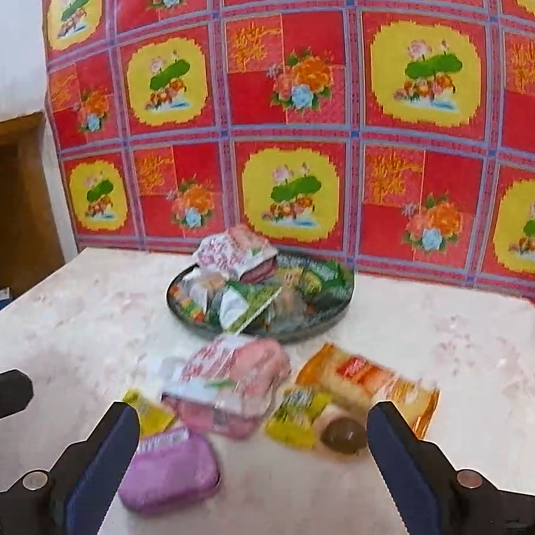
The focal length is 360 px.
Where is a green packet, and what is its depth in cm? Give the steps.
Position in the image: (327, 285)
Edges: (325, 261), (325, 307)
Apparent size = 307 − 261 = 46 px
True size ≈ 4.0 cm
Depth = focal length × true size ÷ apparent size = 360 × 4.0 ÷ 46 = 31.3 cm
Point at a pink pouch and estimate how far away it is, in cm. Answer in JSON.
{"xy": [173, 468], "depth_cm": 17.7}
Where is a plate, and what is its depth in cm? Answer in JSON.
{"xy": [317, 322], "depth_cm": 29.4}
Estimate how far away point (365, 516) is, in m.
0.163
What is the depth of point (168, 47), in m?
0.337
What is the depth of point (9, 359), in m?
0.289
